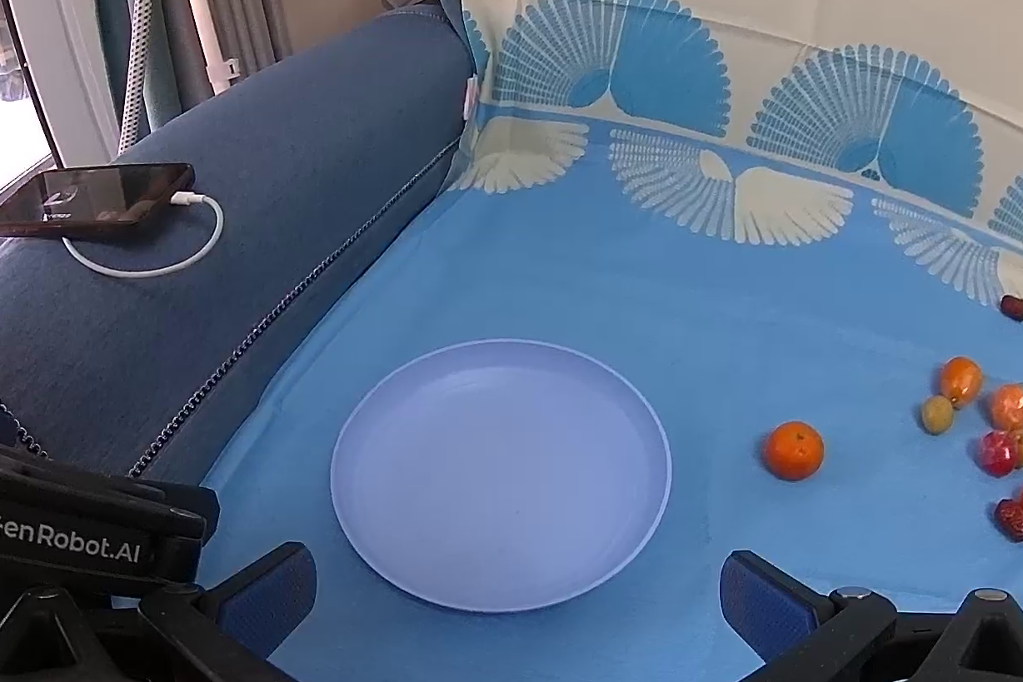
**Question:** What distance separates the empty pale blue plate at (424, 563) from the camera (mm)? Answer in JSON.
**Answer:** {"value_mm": 338}

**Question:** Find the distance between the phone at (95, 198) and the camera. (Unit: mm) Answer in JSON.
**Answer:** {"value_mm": 326}

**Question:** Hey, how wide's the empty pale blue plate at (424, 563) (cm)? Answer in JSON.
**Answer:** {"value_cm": 19.9}

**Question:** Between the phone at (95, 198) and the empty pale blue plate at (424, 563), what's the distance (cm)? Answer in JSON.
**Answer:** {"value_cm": 31.9}

